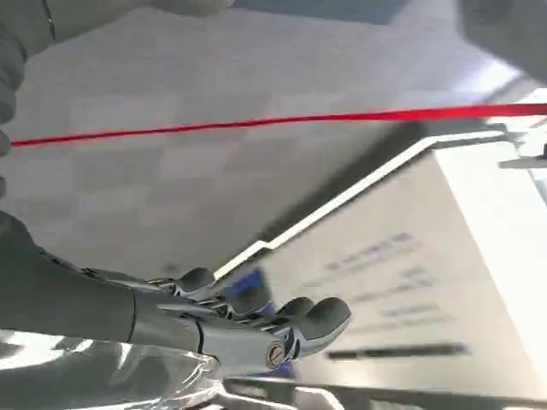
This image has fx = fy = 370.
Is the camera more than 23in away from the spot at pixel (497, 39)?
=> yes
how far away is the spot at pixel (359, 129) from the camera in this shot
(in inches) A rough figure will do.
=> ~110in
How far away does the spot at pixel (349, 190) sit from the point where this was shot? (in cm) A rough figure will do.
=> ~348cm
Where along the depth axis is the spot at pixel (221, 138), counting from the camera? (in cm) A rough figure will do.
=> ~227cm
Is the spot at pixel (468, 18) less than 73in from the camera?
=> yes
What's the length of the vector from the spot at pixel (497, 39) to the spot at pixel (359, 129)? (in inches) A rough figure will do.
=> ~72in
